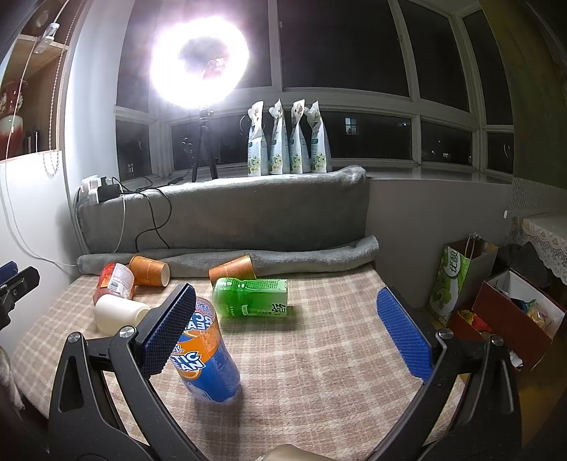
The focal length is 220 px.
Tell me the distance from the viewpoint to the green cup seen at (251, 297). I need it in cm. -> 32.0 centimeters
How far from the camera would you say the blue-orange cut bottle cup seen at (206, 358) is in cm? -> 15.8 centimeters
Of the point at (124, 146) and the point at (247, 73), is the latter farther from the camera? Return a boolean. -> true
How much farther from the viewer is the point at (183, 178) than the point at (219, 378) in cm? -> 100.9 centimeters
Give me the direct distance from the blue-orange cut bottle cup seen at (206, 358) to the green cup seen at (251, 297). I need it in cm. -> 16.3 centimeters
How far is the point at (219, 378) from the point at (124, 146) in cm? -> 113.5 centimeters
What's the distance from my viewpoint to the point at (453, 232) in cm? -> 52.5 centimeters
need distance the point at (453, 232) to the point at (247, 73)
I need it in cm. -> 127.2 centimeters
